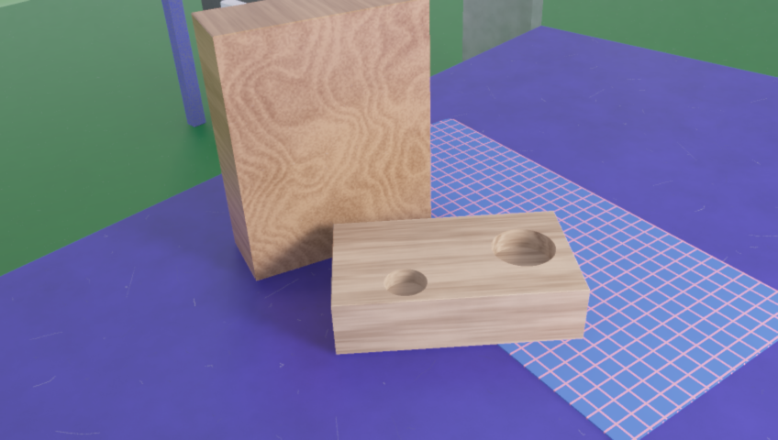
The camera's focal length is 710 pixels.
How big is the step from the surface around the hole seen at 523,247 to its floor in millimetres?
Approximately 19 mm.
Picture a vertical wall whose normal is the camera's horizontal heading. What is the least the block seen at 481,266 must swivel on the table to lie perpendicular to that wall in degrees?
Approximately 89 deg.
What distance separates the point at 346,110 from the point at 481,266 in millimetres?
Approximately 169 mm.
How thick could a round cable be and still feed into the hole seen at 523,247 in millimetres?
Approximately 52 mm.
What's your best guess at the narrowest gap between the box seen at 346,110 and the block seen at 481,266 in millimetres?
Approximately 17 mm.
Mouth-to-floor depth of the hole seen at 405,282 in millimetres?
Approximately 13 mm.
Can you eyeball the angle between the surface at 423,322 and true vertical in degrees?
Approximately 0 deg.
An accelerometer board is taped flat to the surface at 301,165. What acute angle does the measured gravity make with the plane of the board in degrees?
Approximately 0 deg.
